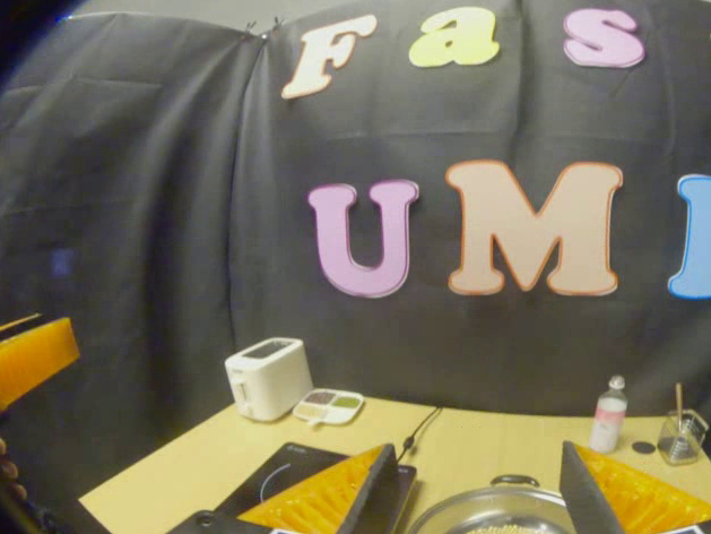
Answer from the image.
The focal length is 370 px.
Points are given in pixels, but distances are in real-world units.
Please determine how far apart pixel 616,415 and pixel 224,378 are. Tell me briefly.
Straight line: 98.0 centimeters.

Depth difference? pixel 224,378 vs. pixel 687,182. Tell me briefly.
Roughly 44.1 centimeters farther from the camera.

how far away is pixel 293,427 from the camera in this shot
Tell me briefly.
Approximately 76.4 centimeters.

